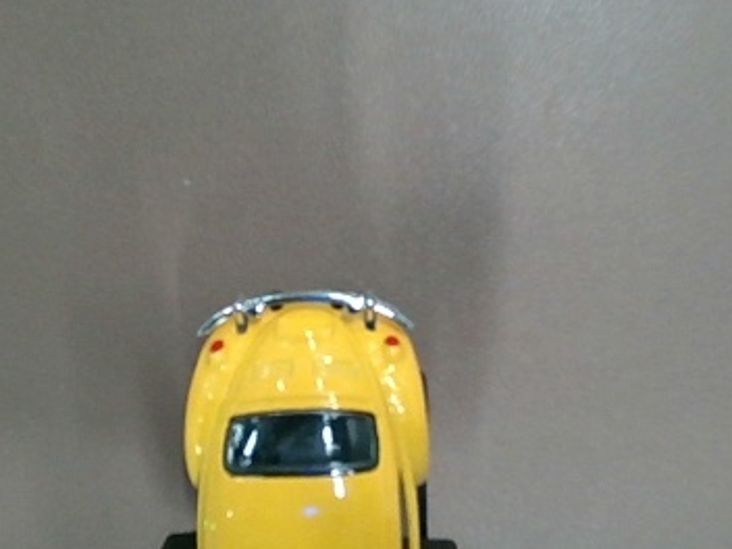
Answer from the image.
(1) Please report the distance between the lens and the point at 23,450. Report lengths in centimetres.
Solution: 17.1 centimetres
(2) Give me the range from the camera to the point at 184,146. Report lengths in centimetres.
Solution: 16.6 centimetres
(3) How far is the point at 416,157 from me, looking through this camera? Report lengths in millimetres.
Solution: 167 millimetres
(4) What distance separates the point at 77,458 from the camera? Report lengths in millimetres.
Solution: 171 millimetres
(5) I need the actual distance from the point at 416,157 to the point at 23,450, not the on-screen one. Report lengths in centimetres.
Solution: 10.4 centimetres
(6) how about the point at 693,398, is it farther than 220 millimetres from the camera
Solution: No
